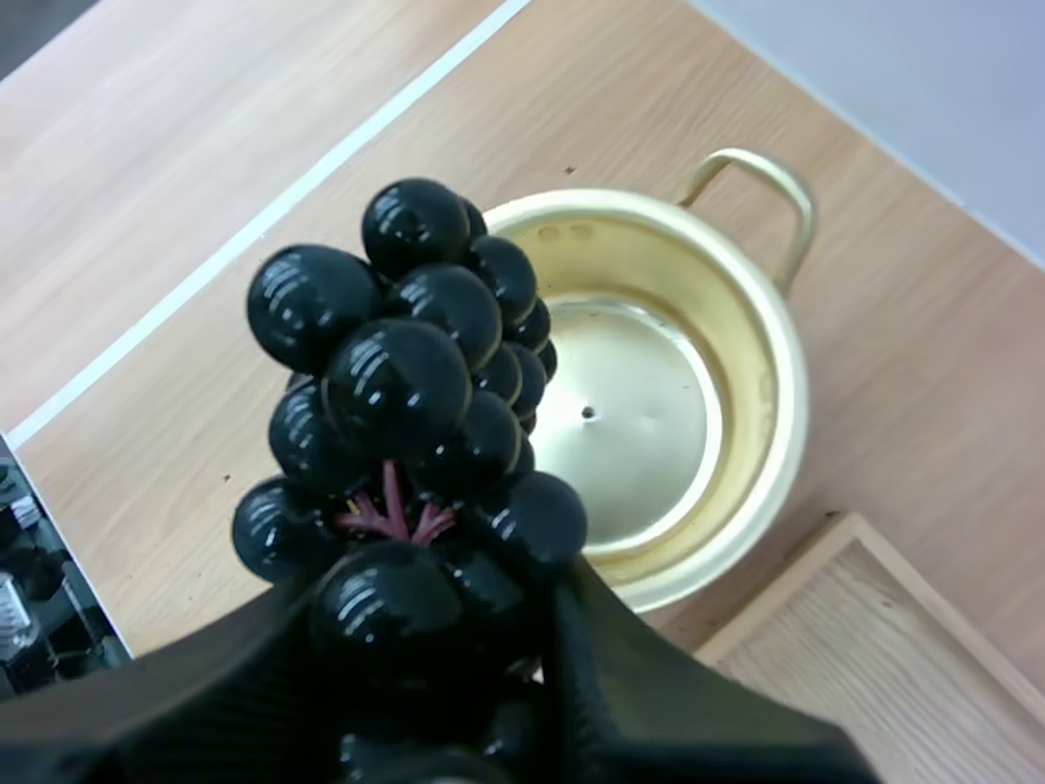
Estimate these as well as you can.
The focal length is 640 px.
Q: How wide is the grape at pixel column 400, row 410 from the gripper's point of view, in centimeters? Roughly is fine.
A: About 2 cm.
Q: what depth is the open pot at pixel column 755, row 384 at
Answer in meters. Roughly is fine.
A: 0.23 m or so.
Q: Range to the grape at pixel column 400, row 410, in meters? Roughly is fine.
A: Close to 0.09 m.
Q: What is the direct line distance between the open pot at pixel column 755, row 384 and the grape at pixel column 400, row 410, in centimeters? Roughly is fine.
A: I get 17 cm.
